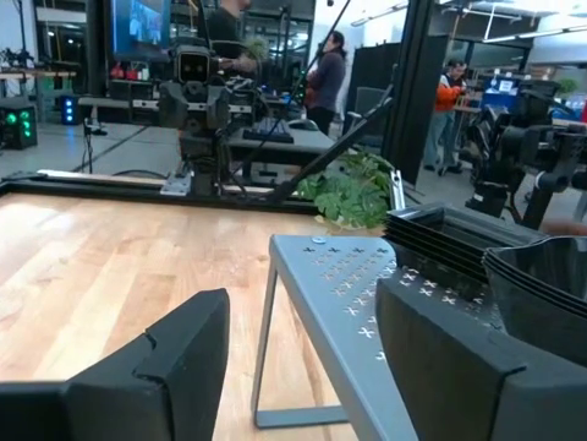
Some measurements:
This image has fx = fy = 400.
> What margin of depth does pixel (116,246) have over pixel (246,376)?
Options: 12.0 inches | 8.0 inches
8.0 inches
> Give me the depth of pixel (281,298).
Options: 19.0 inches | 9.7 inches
19.0 inches
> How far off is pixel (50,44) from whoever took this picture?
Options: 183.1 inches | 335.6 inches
183.1 inches
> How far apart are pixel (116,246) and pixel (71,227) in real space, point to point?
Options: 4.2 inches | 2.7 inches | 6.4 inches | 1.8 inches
4.2 inches
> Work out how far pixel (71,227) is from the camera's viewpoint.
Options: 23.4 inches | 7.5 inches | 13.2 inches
23.4 inches
